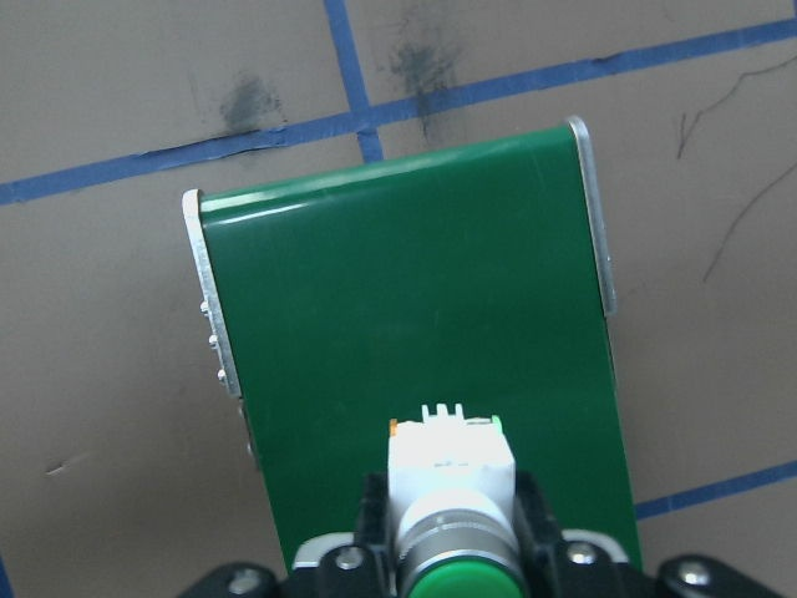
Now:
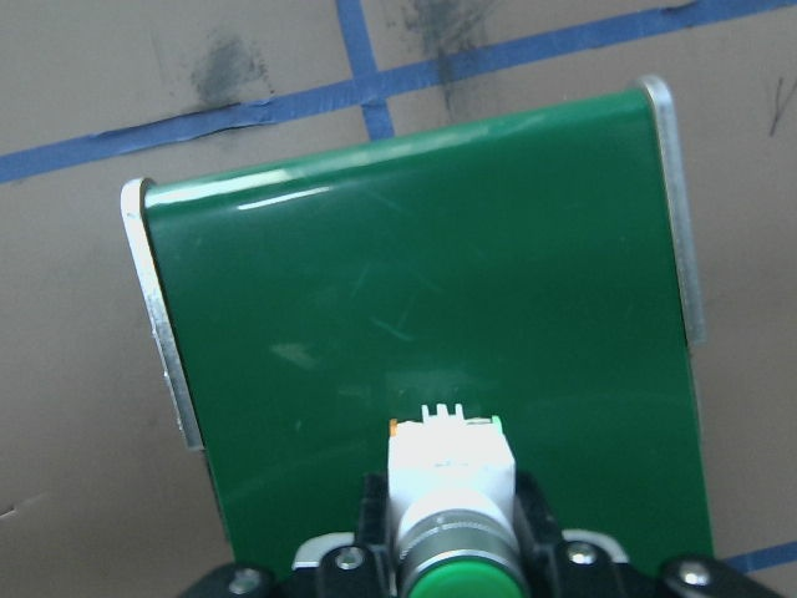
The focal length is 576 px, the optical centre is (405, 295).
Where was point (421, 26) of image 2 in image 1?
[404, 71]
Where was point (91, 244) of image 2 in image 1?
[135, 243]
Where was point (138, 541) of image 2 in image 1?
[169, 491]
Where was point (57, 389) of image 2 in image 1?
[103, 363]
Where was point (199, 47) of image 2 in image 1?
[227, 85]
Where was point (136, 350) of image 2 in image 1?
[170, 330]
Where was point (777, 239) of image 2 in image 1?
[685, 240]
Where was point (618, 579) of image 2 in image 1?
on the gripper
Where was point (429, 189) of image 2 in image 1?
[414, 199]
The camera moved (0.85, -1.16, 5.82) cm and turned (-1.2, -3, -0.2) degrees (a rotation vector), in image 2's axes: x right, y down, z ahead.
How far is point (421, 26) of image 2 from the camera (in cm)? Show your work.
Match in image 1: (404, 71)
Lens distortion: small
Corrected for the turn = (404, 71) rotated by (1.2, 3, 0.2) degrees = (435, 57)
Shift in y = 57 - 26 = 31 px
Pixels from centre = 57 - 295 = -238 px
Depth = (focal length × move down - pixels from centre × move ahead) / shift = (576 × (-1.16) - (-238) × 5.82) / 31 = (-668.16 - (-1385.16)) / 31 = 717 / 31 = 23.1 cm
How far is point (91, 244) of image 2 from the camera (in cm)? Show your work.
Match in image 1: (135, 243)
Lens distortion: small
Corrected for the turn = (135, 243) rotated by (1.2, 3, 0.2) degrees = (171, 231)
Shift in x = 171 - 91 = 80 px
Pixels from centre = 171 - 405 = -234 px
Depth = (focal length × move right - pixels from centre × move ahead) / shift = (576 × 0.85 - (-234) × 5.82) / 80 = (489.6 - (-1361.88)) / 80 = 1851.48 / 80 = 23.1 cm
